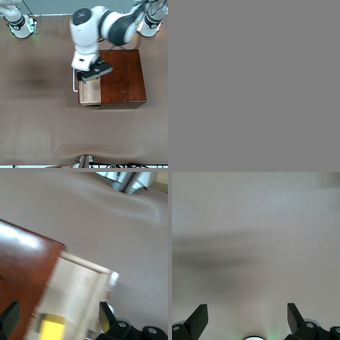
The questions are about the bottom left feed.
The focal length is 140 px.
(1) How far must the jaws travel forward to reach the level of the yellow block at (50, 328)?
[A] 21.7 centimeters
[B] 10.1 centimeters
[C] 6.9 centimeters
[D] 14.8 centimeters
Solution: D
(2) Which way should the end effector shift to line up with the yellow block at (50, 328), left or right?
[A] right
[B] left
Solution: B
